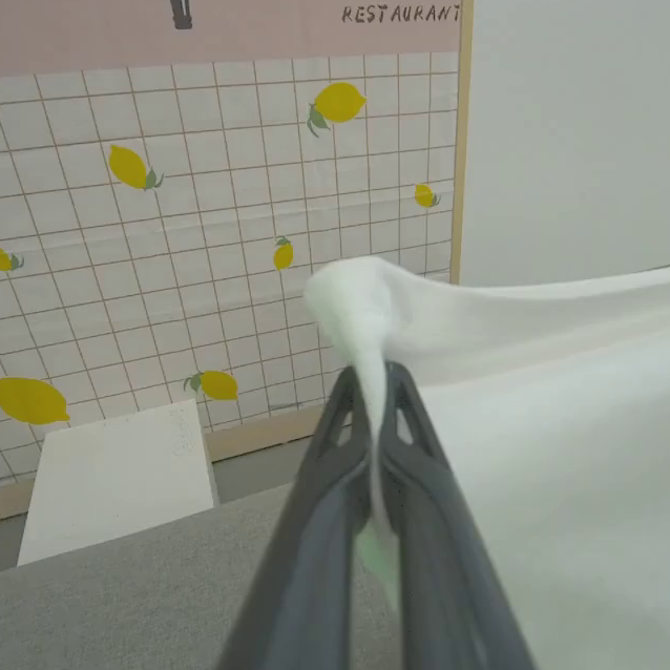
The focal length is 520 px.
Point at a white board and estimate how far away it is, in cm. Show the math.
Position in the image: (125, 469)
Edge pixels: (31, 499), (206, 457)
Span in the image = √((206 − 31)² + (499 − 457)²) = 180 px
Actual span ≈ 22.8 cm
Distance from the camera = focal length × actual span ÷ span in the image = 520 × 22.8 ÷ 180 = 65.9 cm
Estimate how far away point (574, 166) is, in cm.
110.3
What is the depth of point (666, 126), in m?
1.15
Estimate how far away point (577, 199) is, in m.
1.15
